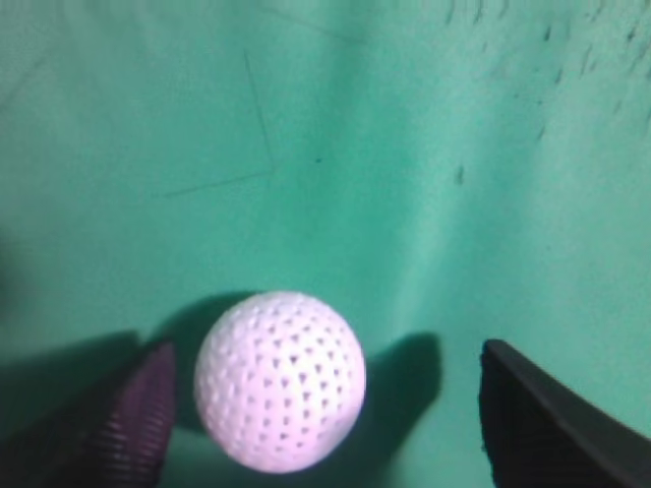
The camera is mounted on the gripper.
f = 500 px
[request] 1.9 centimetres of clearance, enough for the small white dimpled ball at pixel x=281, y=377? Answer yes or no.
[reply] no
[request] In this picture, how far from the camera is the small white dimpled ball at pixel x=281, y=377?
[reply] The camera is 11.1 centimetres from the small white dimpled ball at pixel x=281, y=377.
